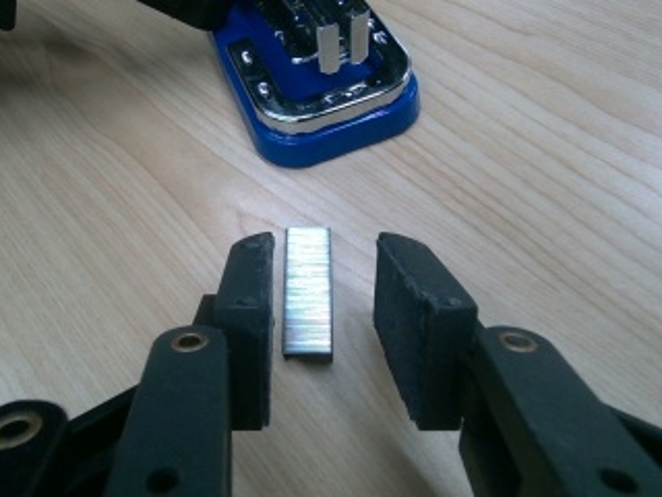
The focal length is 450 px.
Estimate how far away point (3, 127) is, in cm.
17.1
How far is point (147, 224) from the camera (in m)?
0.14
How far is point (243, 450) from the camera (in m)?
0.11
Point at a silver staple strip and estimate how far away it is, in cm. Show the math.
Pixel: (309, 241)
Edge pixels: (308, 228), (308, 355)
Span in the image = 355 - 228 = 127 px
Actual span ≈ 3.2 cm
Depth = focal length × actual span / span in the image = 450 × 3.2 / 127 = 11.3 cm
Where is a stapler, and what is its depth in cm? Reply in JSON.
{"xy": [315, 59], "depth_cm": 13.6}
